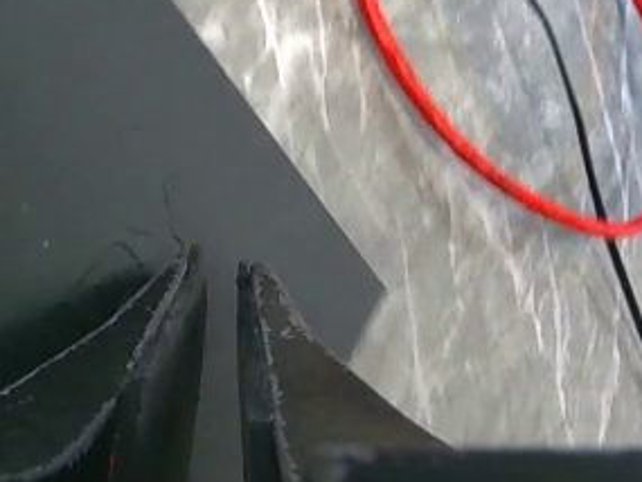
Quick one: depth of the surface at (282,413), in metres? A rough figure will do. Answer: 0.08 metres
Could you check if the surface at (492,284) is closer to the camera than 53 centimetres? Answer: yes
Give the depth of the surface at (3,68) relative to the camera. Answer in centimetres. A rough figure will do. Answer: 14 centimetres
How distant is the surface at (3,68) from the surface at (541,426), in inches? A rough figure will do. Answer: 8 inches
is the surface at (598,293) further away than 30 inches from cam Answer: no
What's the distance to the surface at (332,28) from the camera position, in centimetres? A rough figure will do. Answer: 24 centimetres
